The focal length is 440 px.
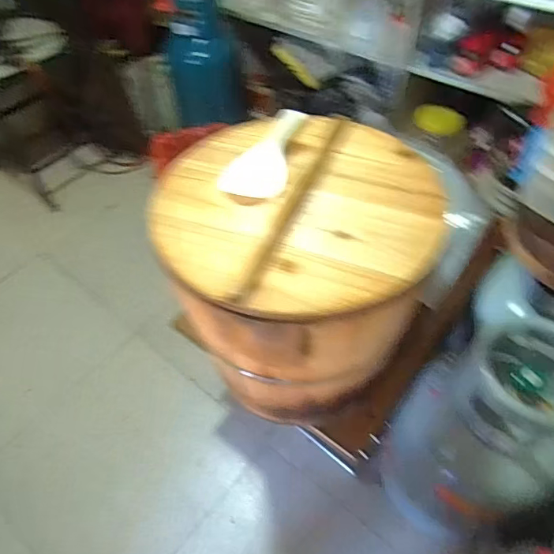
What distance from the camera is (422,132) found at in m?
1.804

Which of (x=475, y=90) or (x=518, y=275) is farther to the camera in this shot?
(x=475, y=90)

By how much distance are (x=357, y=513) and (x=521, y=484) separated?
51.2 cm

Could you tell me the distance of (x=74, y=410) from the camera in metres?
1.402

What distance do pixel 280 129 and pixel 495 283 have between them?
27.35 inches

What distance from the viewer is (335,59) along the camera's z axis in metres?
2.003

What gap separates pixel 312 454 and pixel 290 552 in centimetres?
24.7

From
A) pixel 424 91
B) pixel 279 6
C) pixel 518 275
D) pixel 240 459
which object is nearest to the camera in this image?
pixel 518 275

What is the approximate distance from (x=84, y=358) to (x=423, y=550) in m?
1.189

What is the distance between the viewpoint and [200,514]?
121.1 cm

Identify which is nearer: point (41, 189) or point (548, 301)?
point (548, 301)

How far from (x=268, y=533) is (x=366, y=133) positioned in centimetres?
102.5

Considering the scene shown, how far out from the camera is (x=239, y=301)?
1.611ft

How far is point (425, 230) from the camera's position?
21.74 inches

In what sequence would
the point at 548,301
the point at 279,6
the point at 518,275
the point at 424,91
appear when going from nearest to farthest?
the point at 548,301 → the point at 518,275 → the point at 424,91 → the point at 279,6

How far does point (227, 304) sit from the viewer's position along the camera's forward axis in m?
0.491

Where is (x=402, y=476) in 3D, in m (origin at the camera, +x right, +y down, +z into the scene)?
(0.286, 0.452, 1.009)

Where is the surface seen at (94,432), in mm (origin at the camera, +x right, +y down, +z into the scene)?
(-561, 478, 1365)

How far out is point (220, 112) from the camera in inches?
86.67

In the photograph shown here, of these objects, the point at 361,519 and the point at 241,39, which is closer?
the point at 361,519

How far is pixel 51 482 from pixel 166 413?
36.1cm

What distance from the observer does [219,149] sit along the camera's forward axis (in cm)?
67.8

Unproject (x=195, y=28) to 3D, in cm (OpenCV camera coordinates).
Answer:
(-36.1, -109.7, 196.5)
